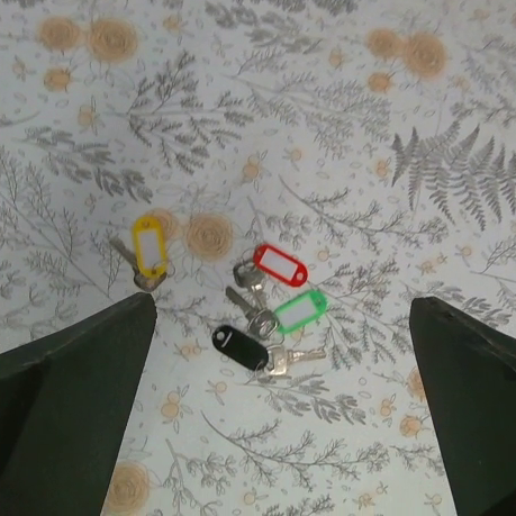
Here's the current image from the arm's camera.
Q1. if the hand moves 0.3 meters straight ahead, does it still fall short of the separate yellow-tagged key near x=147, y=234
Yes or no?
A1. No

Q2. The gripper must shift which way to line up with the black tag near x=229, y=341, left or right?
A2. Going by the photo, left.

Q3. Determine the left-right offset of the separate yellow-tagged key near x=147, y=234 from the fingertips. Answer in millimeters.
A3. 109 millimeters left or so.

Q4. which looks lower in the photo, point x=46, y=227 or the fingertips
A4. The fingertips are lower in the photo.

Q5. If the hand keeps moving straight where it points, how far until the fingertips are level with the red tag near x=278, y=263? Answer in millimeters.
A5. 143 millimeters along the approach axis.

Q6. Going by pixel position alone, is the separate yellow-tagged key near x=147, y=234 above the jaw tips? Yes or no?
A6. Yes.

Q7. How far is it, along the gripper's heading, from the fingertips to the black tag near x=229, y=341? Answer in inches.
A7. 3.4 inches ahead.

